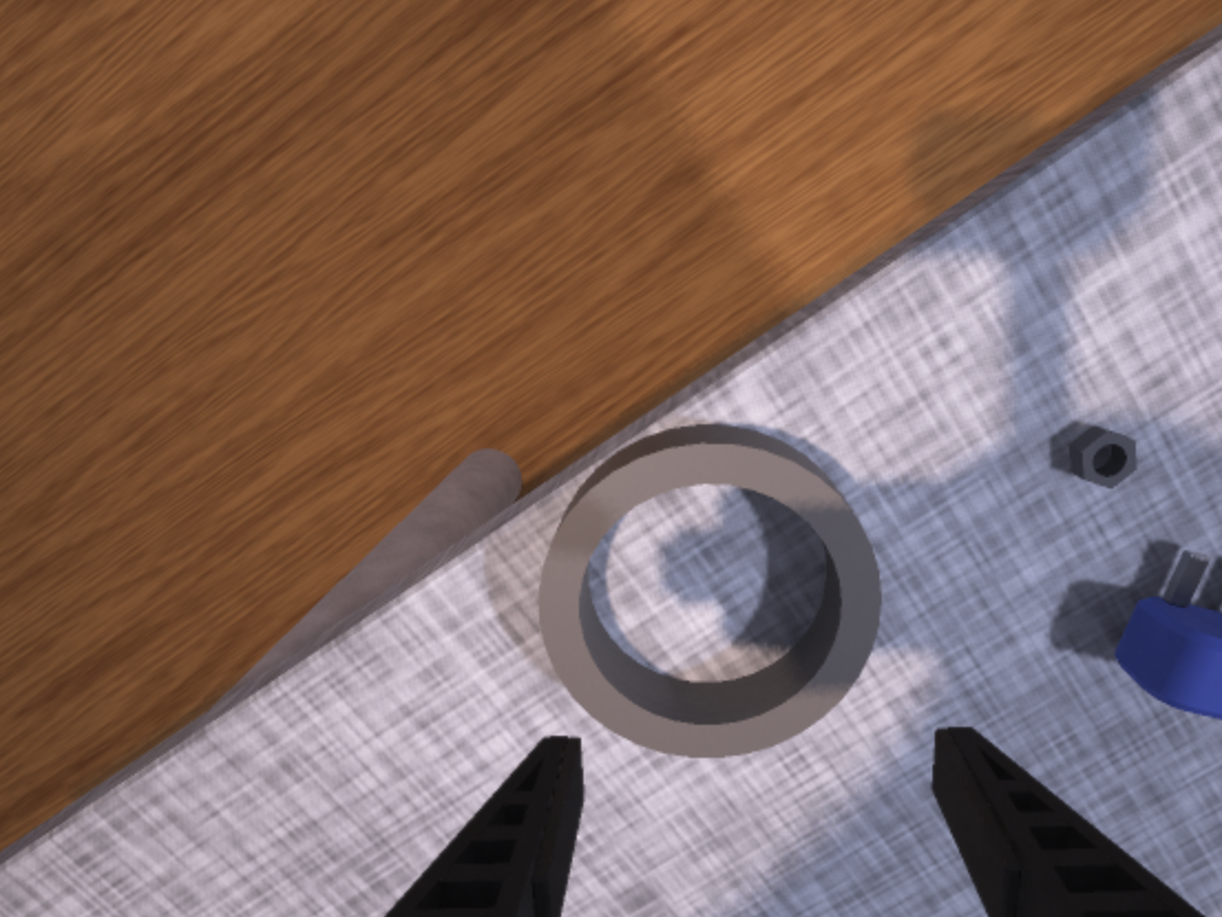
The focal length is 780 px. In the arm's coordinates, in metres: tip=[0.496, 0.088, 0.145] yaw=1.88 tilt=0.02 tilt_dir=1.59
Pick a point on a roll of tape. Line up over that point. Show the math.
Roll of tape: at (721, 703)
Going straight down, the gripper lands at: (725, 548)
Gap right in the picture ~ -0.003 m
Gap up in the picture ~ -0.047 m
Picture right, in the arm's axes = (cos(yaw), sin(yaw)) = (cos(1.88), sin(1.88)) = (-0.304, 0.953)
Picture up, in the arm's axes = (-sin(yaw), cos(yaw)) = (-0.953, -0.304)
Move = gap right * picture right + gap up * picture up = -0.003 * (-0.304, 0.953) + (-0.047) * (-0.953, -0.304) = (0.046, 0.011) m
New position = tip + move = (0.496, 0.088) + (0.046, 0.011) = (0.542, 0.099) m
Distance to move = sqrt(0.046**2 + 0.011**2) = 0.047 m
Lined up before the move (within 0.02 m)? 0.047 >= 0.02, so no
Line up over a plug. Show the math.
Plug: at (1214, 650)
Going straight down, the gripper lands at: (725, 548)
Gap right in the picture ~ 0.139 m
Gap up in the picture ~ -0.022 m
Picture right, in the arm's axes = (cos(yaw), sin(yaw)) = (cos(1.88), sin(1.88)) = (-0.304, 0.953)
Picture up, in the arm's axes = (-sin(yaw), cos(yaw)) = (-0.953, -0.304)
Move = gap right * picture right + gap up * picture up = 0.139 * (-0.304, 0.953) + (-0.022) * (-0.953, -0.304) = (-0.021, 0.139) m
New position = tip + move = (0.496, 0.088) + (-0.021, 0.139) = (0.475, 0.227) m
Distance to move = sqrt((-0.021)**2 + 0.139**2) = 0.141 m
Lined up before the move (within 0.02 m)? 0.141 >= 0.02, so no
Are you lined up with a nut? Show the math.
Nut: at (1117, 462)
Going straight down, the gripper lands at: (725, 548)
Gap right in the picture ~ 0.120 m
Gap up in the picture ~ 0.026 m
Picture right, in the arm's axes = (cos(yaw), sin(yaw)) = (cos(1.88), sin(1.88)) = (-0.304, 0.953)
Picture up, in the arm's axes = (-sin(yaw), cos(yaw)) = (-0.953, -0.304)
Move = gap right * picture right + gap up * picture up = 0.120 * (-0.304, 0.953) + 0.026 * (-0.953, -0.304) = (-0.061, 0.106) m
New position = tip + move = (0.496, 0.088) + (-0.061, 0.106) = (0.435, 0.194) m
Distance to move = sqrt((-0.061)**2 + 0.106**2) = 0.122 m
Lined up (within 0.02 m)? 0.122 >= 0.02, so no
